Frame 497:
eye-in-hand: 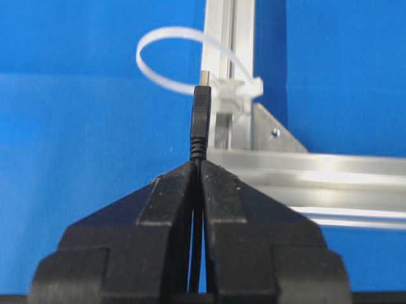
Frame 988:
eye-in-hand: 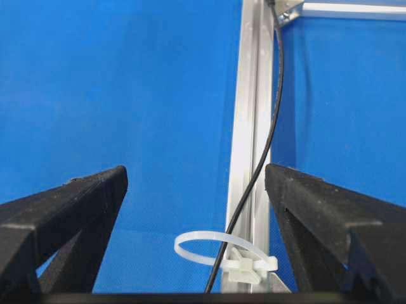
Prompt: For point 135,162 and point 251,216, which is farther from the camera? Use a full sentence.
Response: Comparing point 251,216 and point 135,162, the more distant object is point 135,162.

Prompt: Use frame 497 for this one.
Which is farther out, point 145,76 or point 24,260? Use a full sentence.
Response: Of point 145,76 and point 24,260, the camera is farther from point 145,76.

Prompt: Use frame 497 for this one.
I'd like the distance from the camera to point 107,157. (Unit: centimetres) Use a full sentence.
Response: The depth of point 107,157 is 23.8 cm.

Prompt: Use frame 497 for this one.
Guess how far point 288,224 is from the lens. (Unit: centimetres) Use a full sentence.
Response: Point 288,224 appears at a camera distance of 8.3 cm.

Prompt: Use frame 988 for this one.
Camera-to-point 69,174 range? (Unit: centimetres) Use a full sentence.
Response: Seen from the camera, point 69,174 lies at a depth of 32.9 cm.

